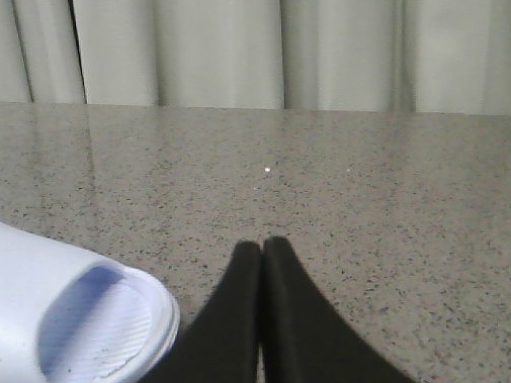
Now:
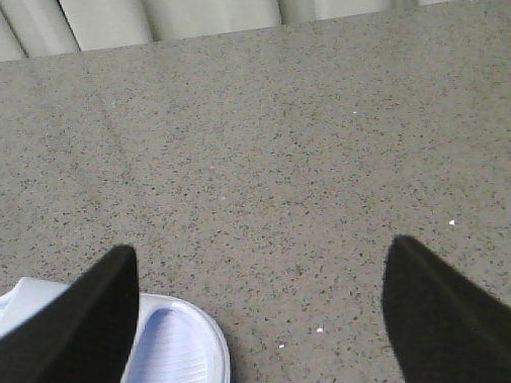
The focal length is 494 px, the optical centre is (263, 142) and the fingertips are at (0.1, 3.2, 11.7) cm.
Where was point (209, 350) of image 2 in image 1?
[155, 317]
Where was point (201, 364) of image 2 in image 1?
[144, 328]
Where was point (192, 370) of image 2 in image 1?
[132, 330]
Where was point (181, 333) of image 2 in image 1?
[130, 300]
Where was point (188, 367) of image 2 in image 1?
[129, 328]
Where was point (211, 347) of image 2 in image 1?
[158, 315]
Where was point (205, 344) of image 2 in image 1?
[153, 313]
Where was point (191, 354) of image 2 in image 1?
[136, 318]
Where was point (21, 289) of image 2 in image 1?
out of view
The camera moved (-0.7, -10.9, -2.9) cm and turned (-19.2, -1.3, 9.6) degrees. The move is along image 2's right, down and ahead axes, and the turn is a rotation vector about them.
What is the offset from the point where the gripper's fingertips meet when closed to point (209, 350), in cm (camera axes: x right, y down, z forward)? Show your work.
Match in image 1: (155, 317)
Lens distortion: small
With the camera's turn undone = (155, 317) rotated by (19.2, 1.3, -9.6) degrees = (188, 158)
Shift in y = 158 − 350 = -192 px
Pixels from centre = 158 − 142 = 16 px
Depth = (focal length × move down − pixels from centre × move ahead) / shift = (494 × (-10.9) − 16 × (-2.9)) / (-192) = (-5384.6 − (-46.4)) / (-192) = -5338.2 / (-192) = 27.8 cm
Right of the camera = (x − centre x) × depth / focal length = (209 − 263) × 27.8 / 494 = -3.0 cm
Down from the camera = (y − centre y) × depth / focal length = (350 − 142) × 27.8 / 494 = 11.7 cm
Offset = (right, down, depth) − fingertips = (-3.0, 11.7, 27.8) − (0.1, 3.2, 11.7) = (-3.1, 8.5, 16.1) cm
Is that point where the fingertips would close? no
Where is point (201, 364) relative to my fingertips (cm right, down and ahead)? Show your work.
Match in image 1: (144, 328)
Lens distortion: small
With the camera's turn undone = (144, 328) rotated by (19.2, 1.3, -9.6) degrees = (181, 169)
Shift in y = 169 − 364 = -195 px
Pixels from centre = 169 − 142 = 27 px
Depth = (focal length × move down − pixels from centre × move ahead) / shift = (494 × (-10.9) − 27 × (-2.9)) / (-195) = (-5384.6 − (-78.3)) / (-195) = -5306.3 / (-195) = 27.2 cm
Right of the camera = (x − centre x) × depth / focal length = (201 − 263) × 27.2 / 494 = -3.4 cm
Down from the camera = (y − centre y) × depth / focal length = (364 − 142) × 27.2 / 494 = 12.2 cm
Offset = (right, down, depth) − fingertips = (-3.4, 12.2, 27.2) − (0.1, 3.2, 11.7) = (-3.5, 9.0, 15.5) cm
Is that point where the fingertips would close? no
